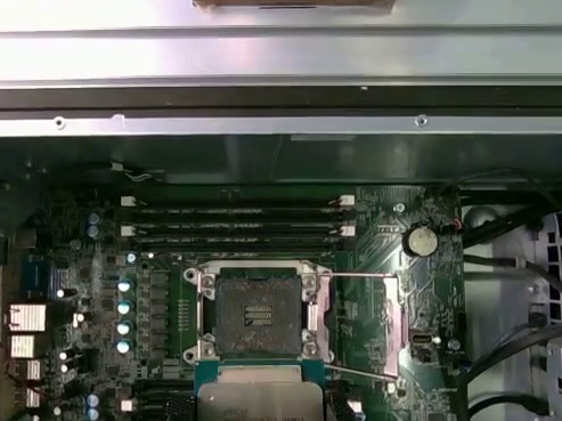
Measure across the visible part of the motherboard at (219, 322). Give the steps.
Physical size ≈ 30.2 cm
Edge pixels: (10, 319), (465, 326)
Size in the image = √((465 − 10)² + (326 − 319)²) = 455 px
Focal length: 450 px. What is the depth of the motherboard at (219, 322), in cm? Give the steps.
Distance = focal length × physical size / size in the image = 450 × 30.2 / 455 = 29.9 cm
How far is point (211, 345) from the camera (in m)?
0.307
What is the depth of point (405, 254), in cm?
31.4
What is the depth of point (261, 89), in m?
0.170
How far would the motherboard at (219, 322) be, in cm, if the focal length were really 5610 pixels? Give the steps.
Distance = focal length × physical size / size in the image = 5610 × 30.2 / 455 = 372.4 cm
